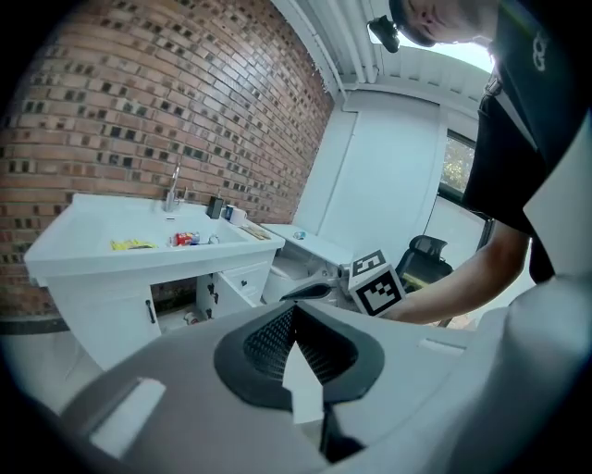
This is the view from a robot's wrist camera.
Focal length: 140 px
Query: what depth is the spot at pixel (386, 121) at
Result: Looks like 118.1 cm.
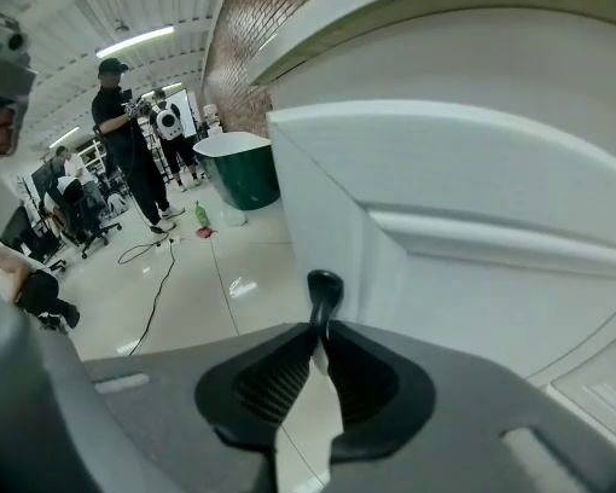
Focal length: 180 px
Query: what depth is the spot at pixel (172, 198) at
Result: Looks like 230.9 cm.
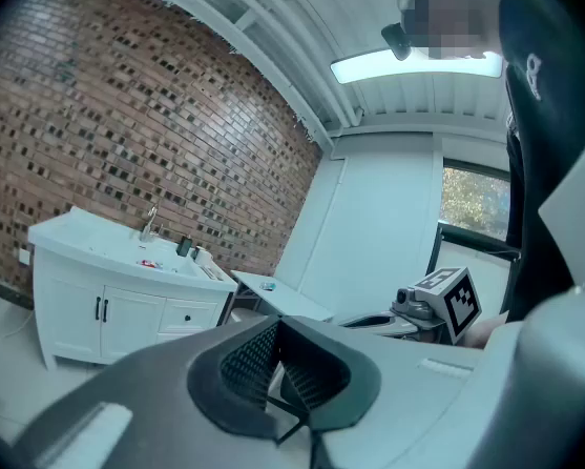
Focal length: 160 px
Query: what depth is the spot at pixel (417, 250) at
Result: Looks like 112.7 cm.
